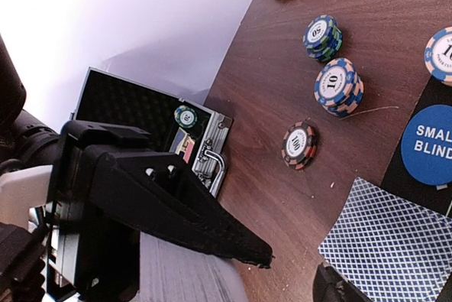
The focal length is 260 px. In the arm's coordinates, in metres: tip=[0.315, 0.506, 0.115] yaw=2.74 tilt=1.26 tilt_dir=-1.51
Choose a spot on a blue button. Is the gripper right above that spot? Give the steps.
Blue button: at (438, 142)
Where the gripper would land: (252, 281)
Gap right in the picture ≈ 0.067 m
Gap up in the picture ≈ 0.061 m
Picture right, in the arm's axes = (cos(yaw), sin(yaw)) = (cos(2.74), sin(2.74)) = (-0.920, 0.391)
Picture up, in the arm's axes = (-sin(yaw), cos(yaw)) = (-0.391, -0.920)
Move = gap right × picture right + gap up × picture up = 0.067 × (-0.920, 0.391) + 0.061 × (-0.391, -0.920) = (-0.085, -0.030) m
New position = tip + move = (0.315, 0.506) + (-0.085, -0.030) = (0.230, 0.476) m
Length of the move = √((-0.085)² + (-0.030)²) = 0.090 m
Lined up (within 0.02 m)? 0.090 ≥ 0.02, so no
